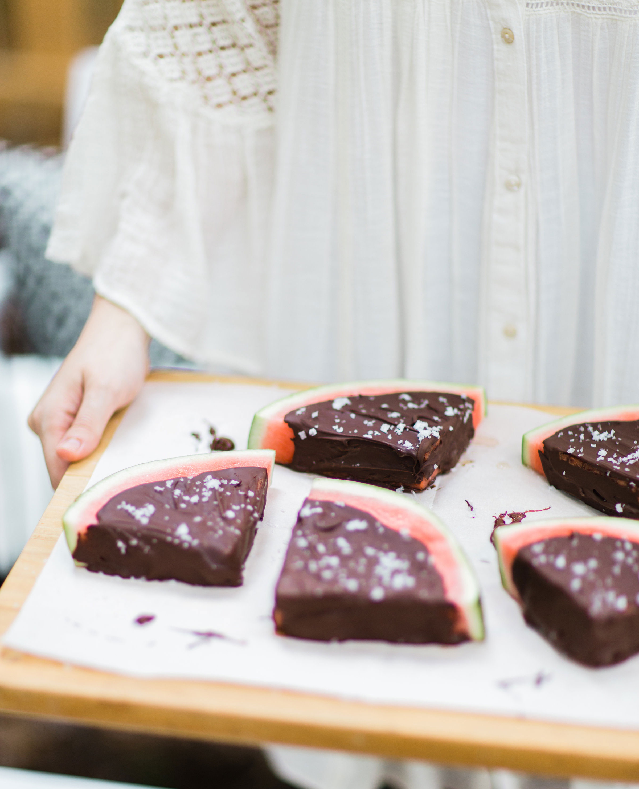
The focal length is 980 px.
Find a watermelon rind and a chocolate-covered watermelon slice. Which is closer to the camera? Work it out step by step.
Watermelon rind: at (342, 390), depth ≈ 62.7 cm
Chocolate-covered watermelon slice: at (372, 431), depth ≈ 56.5 cm
Depths: 56.5 < 62.7
Answer: chocolate-covered watermelon slice
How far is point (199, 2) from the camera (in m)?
0.640
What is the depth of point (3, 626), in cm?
48.1
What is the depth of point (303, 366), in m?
0.745
